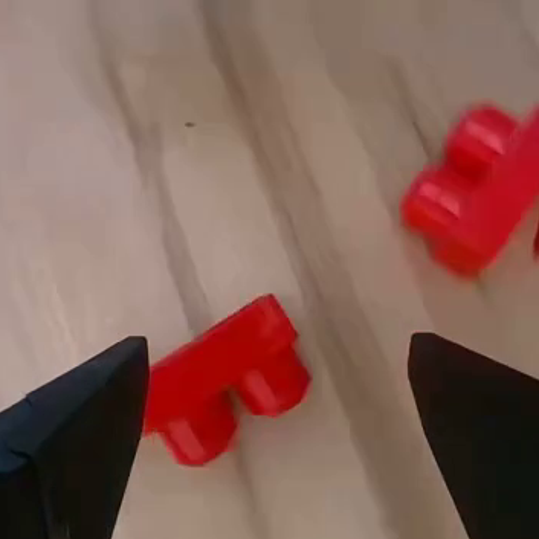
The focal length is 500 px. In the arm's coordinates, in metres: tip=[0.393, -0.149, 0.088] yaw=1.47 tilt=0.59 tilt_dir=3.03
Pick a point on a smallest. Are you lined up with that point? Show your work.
Smallest: at (228, 379)
Where the gripper would land: (259, 380)
Gap right in the picture ≈ -0.011 m
Gap up in the picture ≈ 0.001 m
Picture right, in the arm's axes = (cos(yaw), sin(yaw)) = (cos(1.47), sin(1.47)) = (0.101, 0.995)
Picture up, in the arm's axes = (-sin(yaw), cos(yaw)) = (-0.995, 0.101)
Move = gap right × picture right + gap up × picture up = -0.011 × (0.101, 0.995) + 0.001 × (-0.995, 0.101) = (-0.002, -0.011) m
New position = tip + move = (0.393, -0.149) + (-0.002, -0.011) = (0.391, -0.160) m
Distance to move = √((-0.002)² + (-0.011)²) = 0.011 m
Lined up (within 0.02 m)? 0.011 < 0.02, so yes
